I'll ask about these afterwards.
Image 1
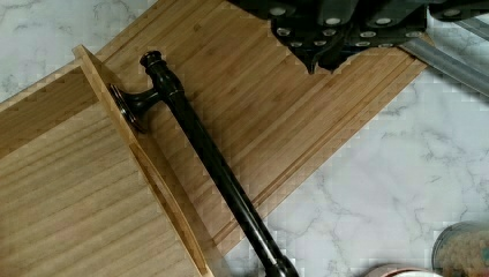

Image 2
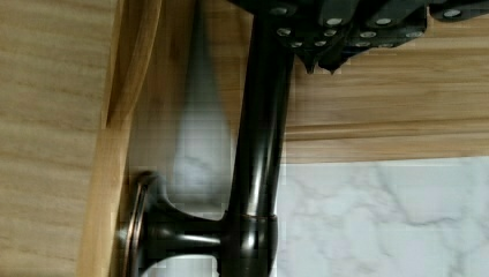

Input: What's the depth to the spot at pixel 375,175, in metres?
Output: 0.243
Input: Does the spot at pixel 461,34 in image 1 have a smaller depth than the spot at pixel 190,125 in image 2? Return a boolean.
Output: false
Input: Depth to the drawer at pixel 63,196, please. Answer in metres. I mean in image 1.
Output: 0.430
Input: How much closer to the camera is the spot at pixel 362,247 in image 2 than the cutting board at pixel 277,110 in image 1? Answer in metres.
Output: 0.201
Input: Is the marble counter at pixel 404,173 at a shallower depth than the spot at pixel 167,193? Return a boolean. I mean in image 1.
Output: false
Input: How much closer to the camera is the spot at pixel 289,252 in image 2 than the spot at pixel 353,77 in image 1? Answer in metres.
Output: 0.206
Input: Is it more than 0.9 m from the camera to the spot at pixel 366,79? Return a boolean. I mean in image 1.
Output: false
